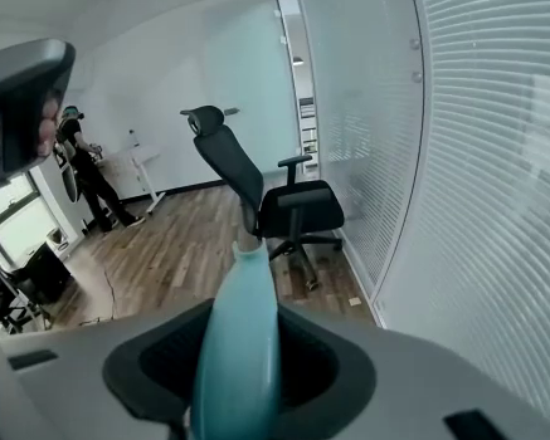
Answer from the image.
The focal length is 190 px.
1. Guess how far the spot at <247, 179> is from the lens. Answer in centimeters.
107.0 cm
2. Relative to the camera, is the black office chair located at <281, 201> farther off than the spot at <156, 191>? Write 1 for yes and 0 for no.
0
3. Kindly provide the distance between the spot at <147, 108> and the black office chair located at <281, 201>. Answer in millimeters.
2586 mm
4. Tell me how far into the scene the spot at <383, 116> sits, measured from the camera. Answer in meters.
0.690 m
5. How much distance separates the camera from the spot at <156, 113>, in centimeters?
210.0 cm
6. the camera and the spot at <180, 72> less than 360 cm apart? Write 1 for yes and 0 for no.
1
